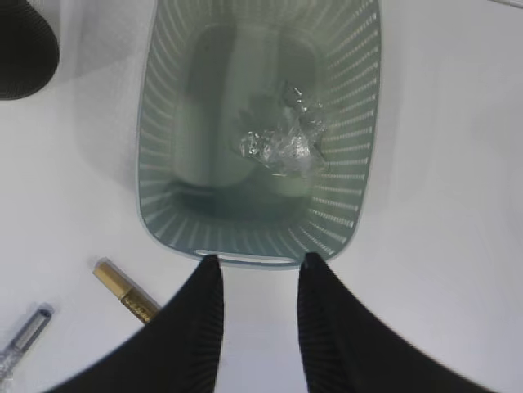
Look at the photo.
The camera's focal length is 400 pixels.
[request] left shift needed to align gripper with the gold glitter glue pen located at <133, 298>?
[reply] Yes.
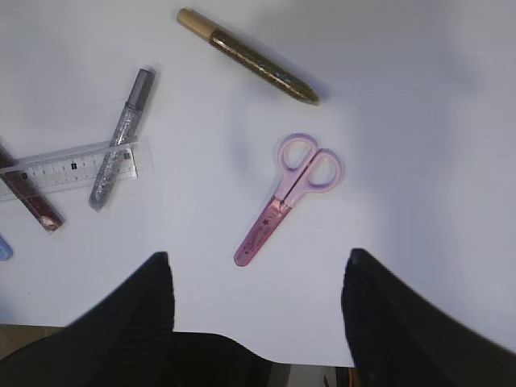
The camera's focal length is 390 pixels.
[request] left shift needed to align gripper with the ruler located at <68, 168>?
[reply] Yes.
